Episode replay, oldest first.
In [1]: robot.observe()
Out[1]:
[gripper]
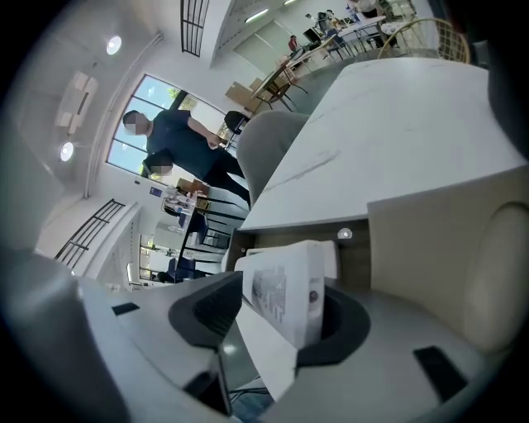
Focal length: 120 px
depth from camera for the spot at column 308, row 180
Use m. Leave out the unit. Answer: 0.180
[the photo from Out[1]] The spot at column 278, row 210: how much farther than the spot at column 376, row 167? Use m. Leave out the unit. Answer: 0.102
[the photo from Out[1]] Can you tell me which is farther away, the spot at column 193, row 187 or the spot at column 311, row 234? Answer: spot at column 193, row 187
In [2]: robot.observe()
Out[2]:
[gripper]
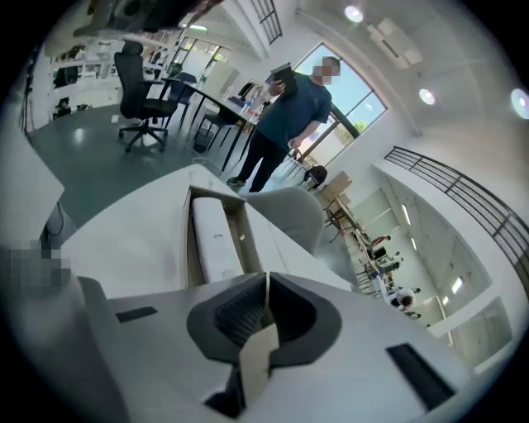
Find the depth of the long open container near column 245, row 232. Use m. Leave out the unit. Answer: 0.207
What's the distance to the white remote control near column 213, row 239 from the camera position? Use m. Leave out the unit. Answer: 0.143
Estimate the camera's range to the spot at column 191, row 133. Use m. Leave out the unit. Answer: 1.584
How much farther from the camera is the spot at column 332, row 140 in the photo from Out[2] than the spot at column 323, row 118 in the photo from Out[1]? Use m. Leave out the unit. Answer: 3.613
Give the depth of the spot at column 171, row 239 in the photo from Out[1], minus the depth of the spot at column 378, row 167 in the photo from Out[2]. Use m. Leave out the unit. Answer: 0.661
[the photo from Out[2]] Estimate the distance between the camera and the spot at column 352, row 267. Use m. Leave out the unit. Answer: 2.773
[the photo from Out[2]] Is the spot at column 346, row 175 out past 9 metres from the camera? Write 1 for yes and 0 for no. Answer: 0
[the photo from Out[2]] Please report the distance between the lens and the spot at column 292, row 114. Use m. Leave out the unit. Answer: 0.913
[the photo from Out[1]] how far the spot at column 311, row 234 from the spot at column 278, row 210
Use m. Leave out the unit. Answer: 0.084
